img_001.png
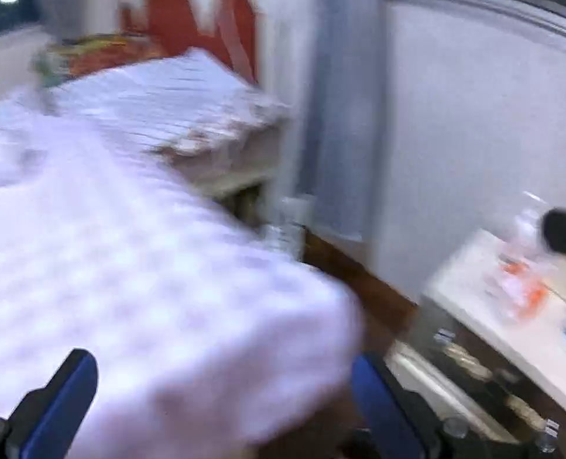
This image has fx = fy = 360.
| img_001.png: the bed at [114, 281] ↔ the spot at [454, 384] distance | 67.6 cm |
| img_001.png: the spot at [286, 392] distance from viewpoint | 20.6 cm |
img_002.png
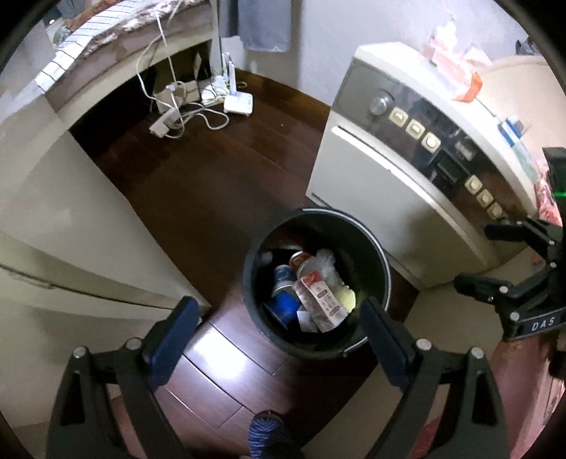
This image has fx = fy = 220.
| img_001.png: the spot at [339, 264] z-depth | 130.8 cm |
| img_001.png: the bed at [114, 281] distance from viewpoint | 18.8 cm |
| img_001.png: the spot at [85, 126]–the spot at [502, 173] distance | 86.2 cm |
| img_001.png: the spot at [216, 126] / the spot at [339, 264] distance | 65.2 cm |
